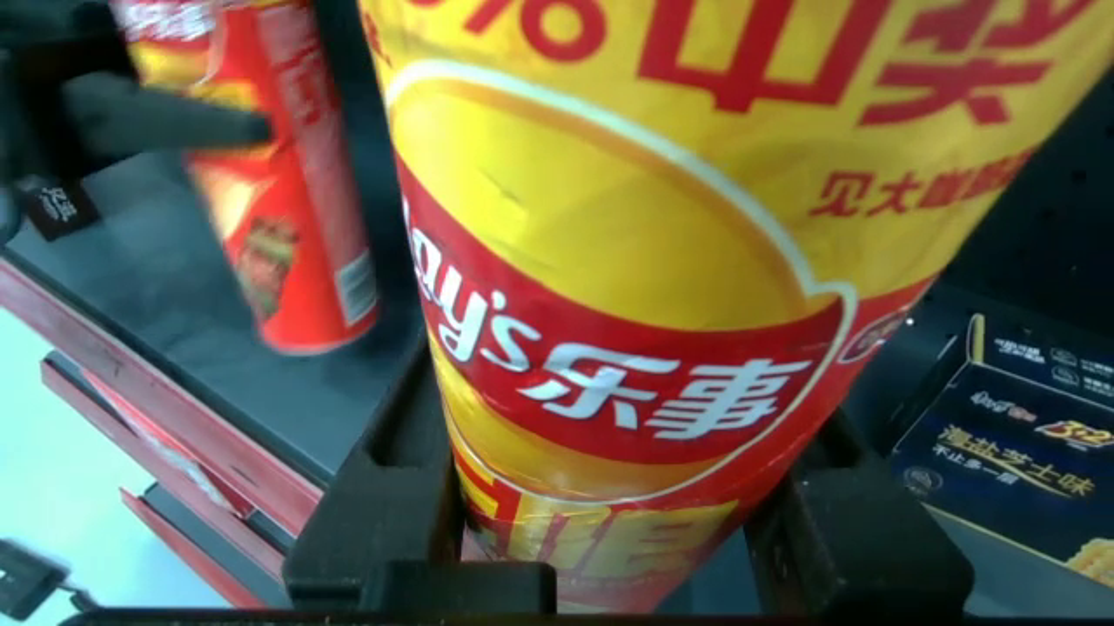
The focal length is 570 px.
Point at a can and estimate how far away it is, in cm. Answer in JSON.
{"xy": [230, 51], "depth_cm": 21.0}
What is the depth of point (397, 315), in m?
0.401
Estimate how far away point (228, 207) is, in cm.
24.9
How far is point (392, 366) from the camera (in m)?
0.373
